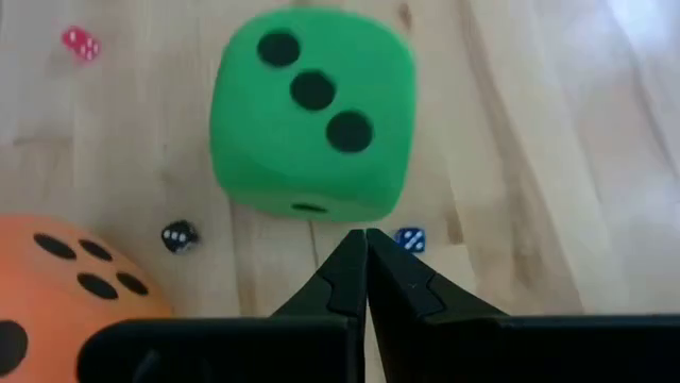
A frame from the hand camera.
> Is pixel x=549, y=301 further back in the scene than pixel x=376, y=178?
Yes
> Is pixel x=349, y=252 further back in the scene than pixel x=130, y=85?
No
> is pixel x=572, y=148 closer than 0.4 m to the camera
Yes
